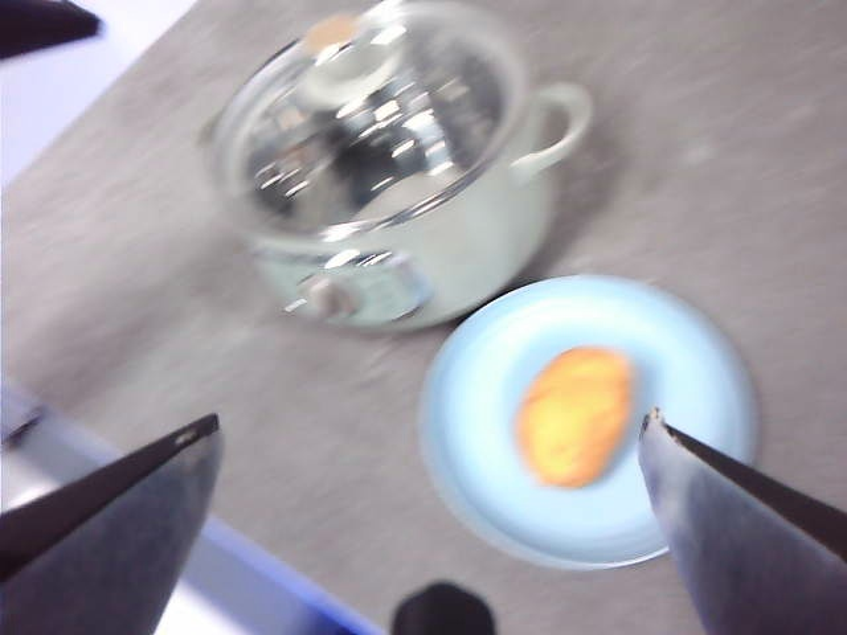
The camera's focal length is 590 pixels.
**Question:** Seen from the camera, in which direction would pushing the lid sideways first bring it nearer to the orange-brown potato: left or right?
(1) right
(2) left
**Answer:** (1) right

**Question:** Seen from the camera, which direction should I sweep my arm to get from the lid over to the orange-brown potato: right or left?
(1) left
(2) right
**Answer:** (2) right

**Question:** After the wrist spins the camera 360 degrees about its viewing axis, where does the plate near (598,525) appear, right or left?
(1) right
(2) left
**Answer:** (1) right

